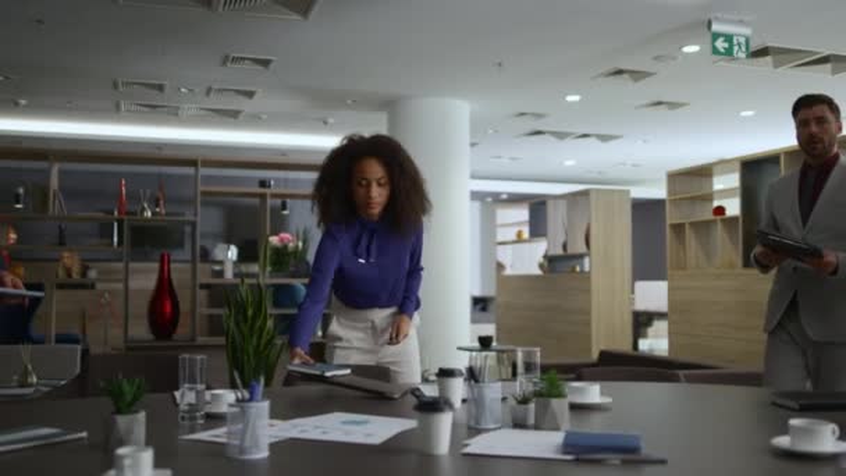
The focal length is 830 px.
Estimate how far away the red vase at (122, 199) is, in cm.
575.0
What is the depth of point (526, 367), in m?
1.793
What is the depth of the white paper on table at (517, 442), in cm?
142.0
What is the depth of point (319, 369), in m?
2.070
